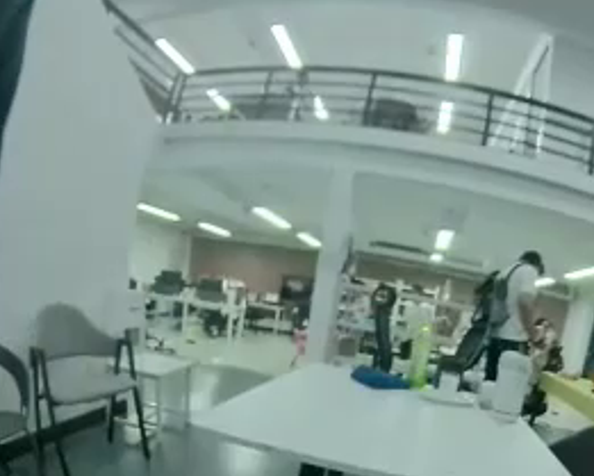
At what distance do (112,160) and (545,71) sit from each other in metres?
4.907

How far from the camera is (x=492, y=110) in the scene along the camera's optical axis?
3766 mm

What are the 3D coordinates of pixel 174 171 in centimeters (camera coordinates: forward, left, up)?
(524.3, 173.2, 97.5)

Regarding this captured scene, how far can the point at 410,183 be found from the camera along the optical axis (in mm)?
3860

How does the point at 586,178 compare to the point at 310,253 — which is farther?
the point at 310,253

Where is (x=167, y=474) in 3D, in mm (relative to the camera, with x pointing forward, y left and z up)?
(1519, 754, -1142)

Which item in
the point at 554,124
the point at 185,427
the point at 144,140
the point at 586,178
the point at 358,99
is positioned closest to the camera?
the point at 185,427

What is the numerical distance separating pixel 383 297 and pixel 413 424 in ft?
5.604

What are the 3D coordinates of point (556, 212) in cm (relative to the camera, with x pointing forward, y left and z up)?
(316.5, -269.5, 47.2)

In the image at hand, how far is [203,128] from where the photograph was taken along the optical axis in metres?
4.570

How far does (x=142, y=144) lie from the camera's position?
253.7 cm

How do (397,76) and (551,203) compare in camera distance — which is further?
(397,76)

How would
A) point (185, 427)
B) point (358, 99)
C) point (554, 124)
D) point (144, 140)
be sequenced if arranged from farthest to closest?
point (358, 99), point (554, 124), point (144, 140), point (185, 427)

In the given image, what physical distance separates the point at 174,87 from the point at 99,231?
3.550 metres

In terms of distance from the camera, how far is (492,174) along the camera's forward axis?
3.397 m

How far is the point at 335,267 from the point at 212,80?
11.142 feet

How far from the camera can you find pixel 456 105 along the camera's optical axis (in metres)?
4.030

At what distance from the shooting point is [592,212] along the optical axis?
9.749 feet

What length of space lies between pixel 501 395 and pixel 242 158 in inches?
162.72

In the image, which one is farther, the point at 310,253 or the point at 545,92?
the point at 310,253

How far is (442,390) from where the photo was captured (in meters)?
0.873

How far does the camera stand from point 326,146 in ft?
13.369

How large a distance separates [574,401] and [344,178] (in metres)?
3.163
